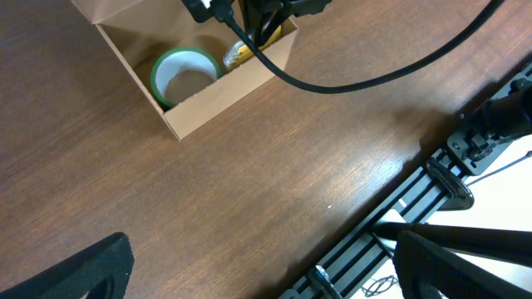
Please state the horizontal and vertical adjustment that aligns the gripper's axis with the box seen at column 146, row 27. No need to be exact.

You'd go 16 cm to the left and 6 cm up.

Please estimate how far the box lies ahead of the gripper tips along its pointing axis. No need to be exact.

32 cm from the fingertips.

